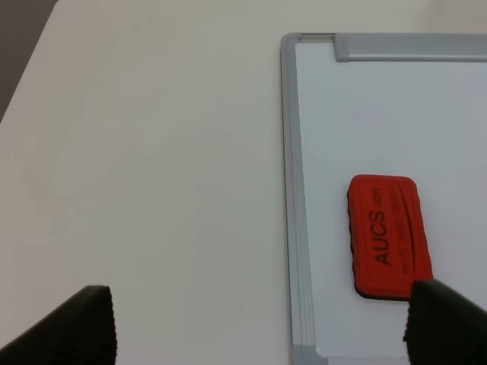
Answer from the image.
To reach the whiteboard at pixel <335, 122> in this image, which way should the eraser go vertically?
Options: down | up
up
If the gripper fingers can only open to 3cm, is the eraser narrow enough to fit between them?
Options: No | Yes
No
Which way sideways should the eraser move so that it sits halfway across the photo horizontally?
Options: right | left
left
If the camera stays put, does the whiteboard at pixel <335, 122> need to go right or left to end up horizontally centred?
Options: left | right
left
